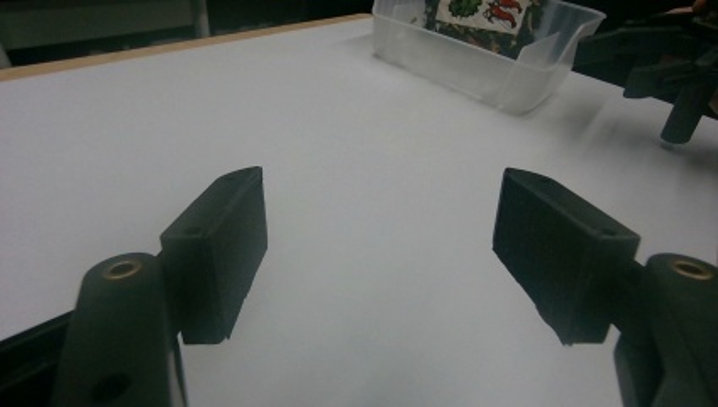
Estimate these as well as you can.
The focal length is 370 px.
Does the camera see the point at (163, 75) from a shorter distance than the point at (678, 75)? No.
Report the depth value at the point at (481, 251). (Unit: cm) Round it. 23 cm.
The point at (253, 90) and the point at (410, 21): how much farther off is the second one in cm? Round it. 10 cm.
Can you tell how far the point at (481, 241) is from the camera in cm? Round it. 24 cm.
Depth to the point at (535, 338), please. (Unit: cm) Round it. 19 cm.
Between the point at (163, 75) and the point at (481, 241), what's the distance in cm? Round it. 33 cm.
